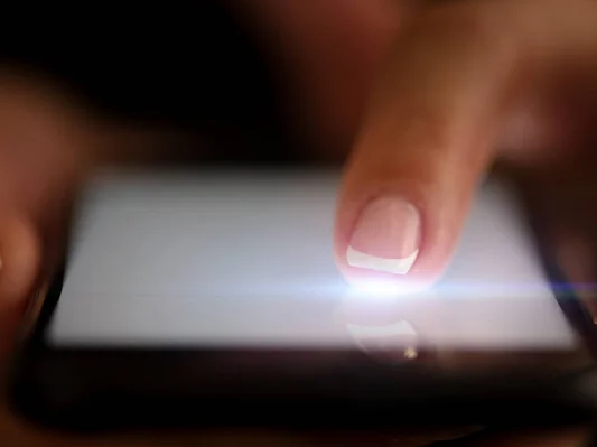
From the viewpoint of this photo, the smartphone is fifteen centimetres away.
Along the camera's viewing axis, the white screen is seventeen centimetres out.
